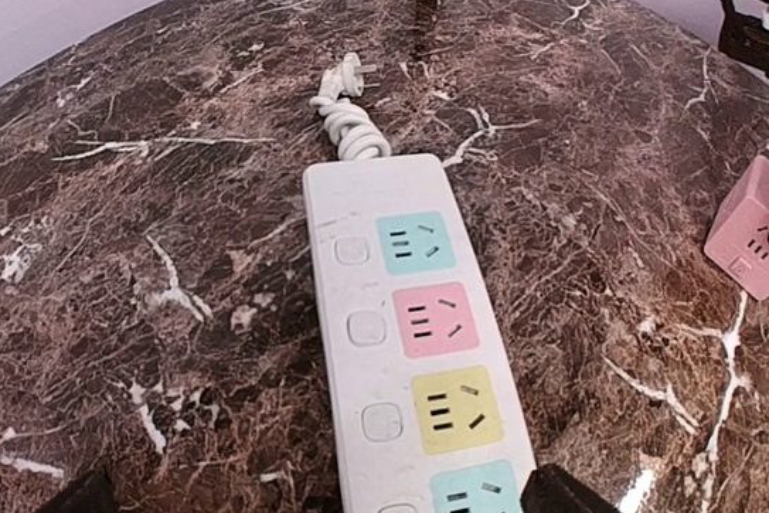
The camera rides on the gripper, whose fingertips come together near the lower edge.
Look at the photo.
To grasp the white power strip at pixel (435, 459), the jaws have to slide right.
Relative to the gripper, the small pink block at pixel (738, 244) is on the right.
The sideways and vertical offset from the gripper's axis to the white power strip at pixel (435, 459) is 4.4 centimetres to the right and 5.9 centimetres down.
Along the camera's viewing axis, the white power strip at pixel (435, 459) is 17.2 centimetres out.
